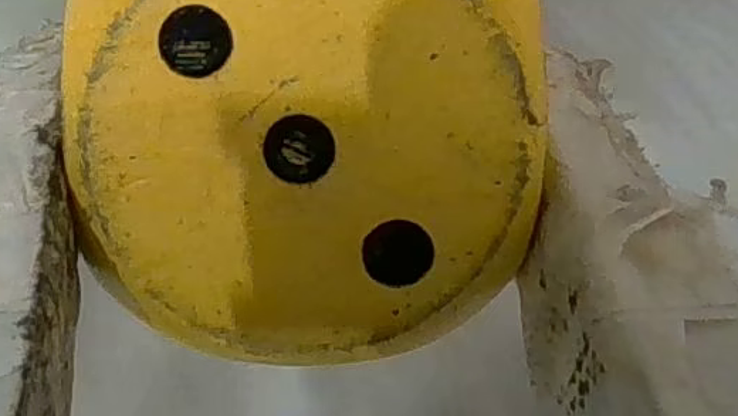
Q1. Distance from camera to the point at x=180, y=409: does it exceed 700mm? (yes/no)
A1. No.

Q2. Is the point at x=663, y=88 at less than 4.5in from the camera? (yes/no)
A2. No.

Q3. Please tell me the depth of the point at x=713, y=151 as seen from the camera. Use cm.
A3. It's roughly 28.7cm from the lens.

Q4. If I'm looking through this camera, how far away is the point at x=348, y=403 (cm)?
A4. I'd say 34.0cm.

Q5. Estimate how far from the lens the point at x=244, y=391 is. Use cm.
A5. Depth: 34.1cm.

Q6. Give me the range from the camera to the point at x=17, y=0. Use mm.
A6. Somewhere near 277mm.

